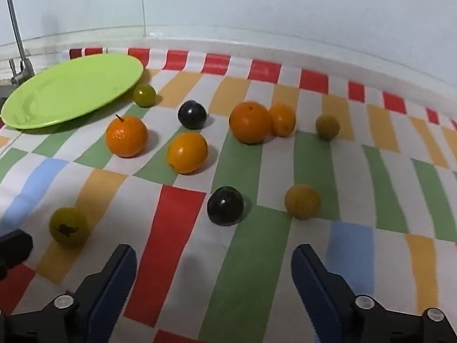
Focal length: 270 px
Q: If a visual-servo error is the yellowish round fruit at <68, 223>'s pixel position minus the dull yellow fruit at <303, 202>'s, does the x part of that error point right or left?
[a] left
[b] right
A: [a] left
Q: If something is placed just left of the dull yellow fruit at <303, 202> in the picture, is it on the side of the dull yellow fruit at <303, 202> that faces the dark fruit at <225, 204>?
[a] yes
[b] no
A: [a] yes
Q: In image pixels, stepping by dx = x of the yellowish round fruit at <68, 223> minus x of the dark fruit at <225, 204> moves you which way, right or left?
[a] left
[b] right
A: [a] left
